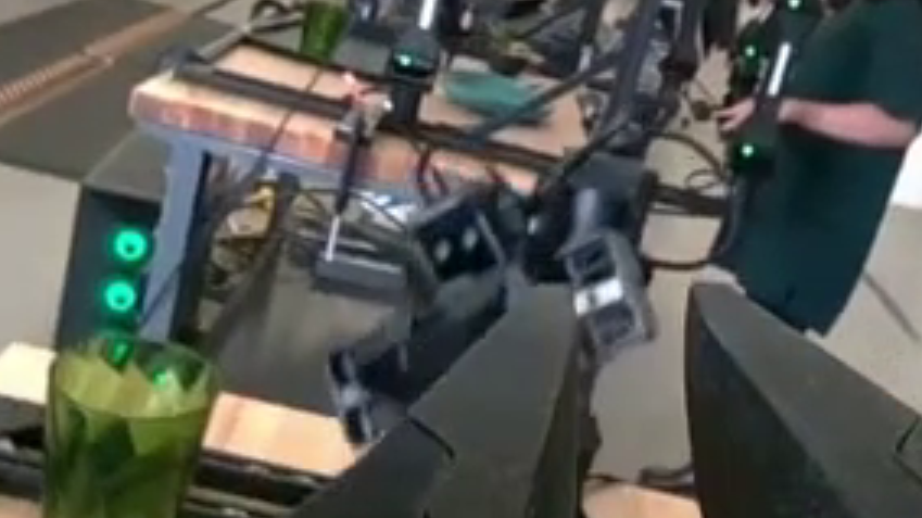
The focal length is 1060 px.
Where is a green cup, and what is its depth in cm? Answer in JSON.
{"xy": [128, 392], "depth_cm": 57.9}
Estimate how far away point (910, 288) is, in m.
4.711
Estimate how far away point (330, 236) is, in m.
3.055
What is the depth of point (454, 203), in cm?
56.7
